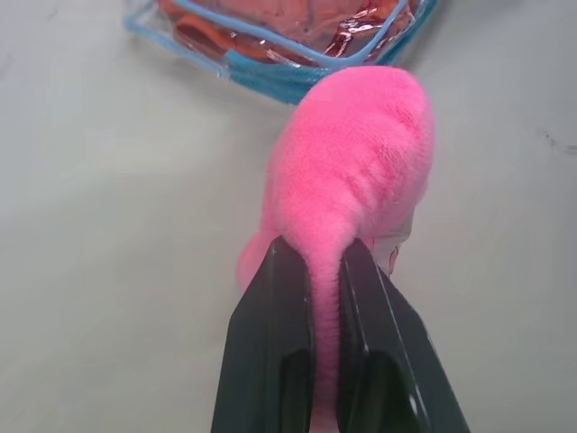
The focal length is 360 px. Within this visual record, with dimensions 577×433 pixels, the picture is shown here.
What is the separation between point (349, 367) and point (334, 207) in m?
0.032

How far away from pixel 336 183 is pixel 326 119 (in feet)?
0.068

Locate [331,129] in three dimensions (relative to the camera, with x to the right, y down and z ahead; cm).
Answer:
(1.1, -2.2, 8.8)

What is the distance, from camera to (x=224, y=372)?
0.191 ft

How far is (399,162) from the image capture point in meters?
0.084

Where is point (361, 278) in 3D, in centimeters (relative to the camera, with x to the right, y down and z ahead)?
(1.4, 1.1, 6.6)

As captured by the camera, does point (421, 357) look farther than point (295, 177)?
No

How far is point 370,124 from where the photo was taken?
0.284 feet

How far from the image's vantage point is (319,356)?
67mm

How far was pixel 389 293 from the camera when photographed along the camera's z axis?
64mm

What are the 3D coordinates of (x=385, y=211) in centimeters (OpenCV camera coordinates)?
(2.4, -0.2, 8.8)

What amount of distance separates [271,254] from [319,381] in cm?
2.6

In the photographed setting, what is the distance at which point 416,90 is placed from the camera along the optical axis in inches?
3.66

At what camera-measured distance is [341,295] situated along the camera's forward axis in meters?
0.066

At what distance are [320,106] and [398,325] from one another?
2.34 inches

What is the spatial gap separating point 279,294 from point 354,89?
61mm

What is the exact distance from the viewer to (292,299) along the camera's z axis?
62 mm

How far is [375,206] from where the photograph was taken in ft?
0.273
